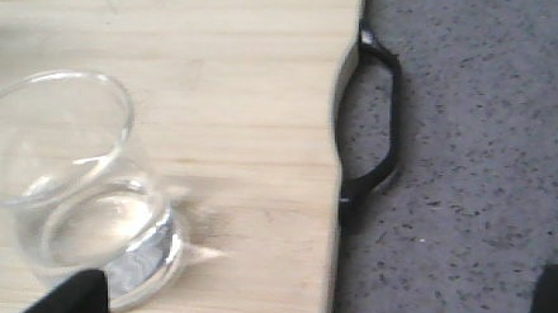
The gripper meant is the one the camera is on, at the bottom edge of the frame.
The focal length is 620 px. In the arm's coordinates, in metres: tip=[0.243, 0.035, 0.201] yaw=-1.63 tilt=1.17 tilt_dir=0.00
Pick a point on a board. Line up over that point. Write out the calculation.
Board: at (212, 18)
Spot straight below the gripper: below the picture
Gap right in the picture: about -0.061 m
Gap up in the picture: about 0.196 m
Picture right, in the arm's axes = (cos(yaw), sin(yaw)) = (cos(-1.63), sin(-1.63)) = (-0.059, -0.998)
Picture up, in the arm's axes = (-sin(yaw), cos(yaw)) = (0.998, -0.059)
Move = gap right * picture right + gap up * picture up = -0.061 * (-0.059, -0.998) + 0.196 * (0.998, -0.059) = (0.199, 0.049) m
Goal = tip + move = (0.243, 0.035) + (0.199, 0.049) = (0.442, 0.084) m
Distance to move = sqrt(0.199^2 + 0.049^2) = 0.205 m
Already lined up (within 0.02 m)? 0.205 >= 0.02, so no
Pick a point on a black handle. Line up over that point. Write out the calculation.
Black handle: at (396, 123)
Spot straight below the gripper: below the picture
Gap right in the picture: about 0.020 m
Gap up in the picture: about 0.123 m
Picture right, in the arm's axes = (cos(yaw), sin(yaw)) = (cos(-1.63), sin(-1.63)) = (-0.059, -0.998)
Picture up, in the arm's axes = (-sin(yaw), cos(yaw)) = (0.998, -0.059)
Move = gap right * picture right + gap up * picture up = 0.020 * (-0.059, -0.998) + 0.123 * (0.998, -0.059) = (0.122, -0.027) m
Goal = tip + move = (0.243, 0.035) + (0.122, -0.027) = (0.365, 0.008) m
Distance to move = sqrt(0.122^2 + (-0.027)^2) = 0.125 m
Already lined up (within 0.02 m)? 0.125 >= 0.02, so no
